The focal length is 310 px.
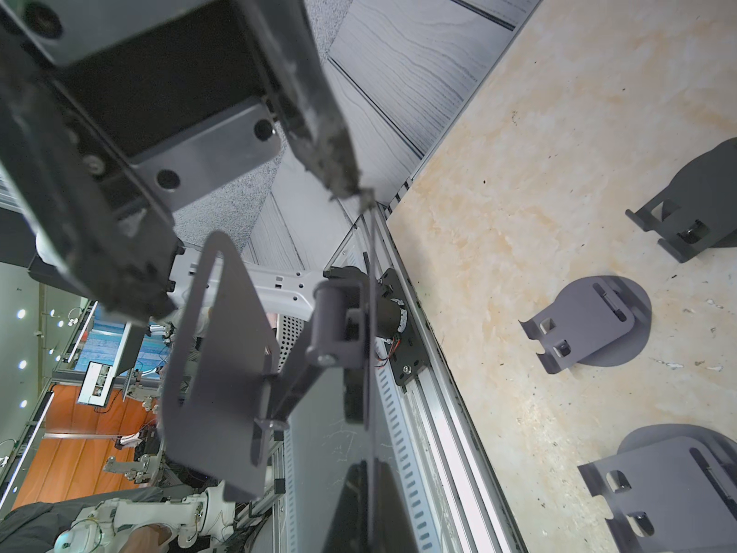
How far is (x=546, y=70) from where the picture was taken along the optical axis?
0.418m

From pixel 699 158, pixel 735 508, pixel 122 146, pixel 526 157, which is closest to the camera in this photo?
pixel 122 146

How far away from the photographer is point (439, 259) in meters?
0.483

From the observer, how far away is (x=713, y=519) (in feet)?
0.625

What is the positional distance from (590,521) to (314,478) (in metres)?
0.482

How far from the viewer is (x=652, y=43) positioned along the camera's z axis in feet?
1.058

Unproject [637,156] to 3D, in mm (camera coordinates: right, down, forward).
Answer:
(261, -107, 304)

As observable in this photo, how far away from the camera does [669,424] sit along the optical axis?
0.760 ft

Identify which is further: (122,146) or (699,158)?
(699,158)

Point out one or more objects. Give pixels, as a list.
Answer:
- hinge (337,316)

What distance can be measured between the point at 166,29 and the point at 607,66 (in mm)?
441

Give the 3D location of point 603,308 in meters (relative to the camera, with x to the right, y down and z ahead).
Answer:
(0.211, 0.028, 0.274)

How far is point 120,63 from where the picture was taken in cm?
8.8

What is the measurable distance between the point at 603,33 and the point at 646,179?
7.50 inches

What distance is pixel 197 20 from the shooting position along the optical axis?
0.090 metres

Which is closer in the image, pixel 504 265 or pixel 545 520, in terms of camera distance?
pixel 545 520

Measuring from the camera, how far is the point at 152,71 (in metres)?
0.092

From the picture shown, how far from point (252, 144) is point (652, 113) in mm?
381
